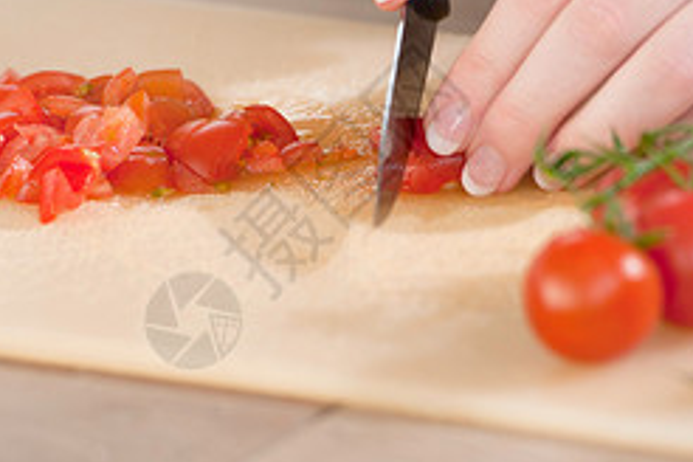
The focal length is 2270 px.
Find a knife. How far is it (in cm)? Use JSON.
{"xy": [412, 69], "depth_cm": 58.1}
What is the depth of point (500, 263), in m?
0.536
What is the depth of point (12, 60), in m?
0.659
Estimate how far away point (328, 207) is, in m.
0.566
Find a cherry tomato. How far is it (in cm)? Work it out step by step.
Location: (592, 294)
Edges: (525, 280), (660, 311)
Size in the image = √((660 − 525)² + (311 − 280)²) = 139 px
Actual size ≈ 2.9 cm
Depth = focal length × actual size / size in the image = 2270 × 2.9 / 139 = 47.4 cm
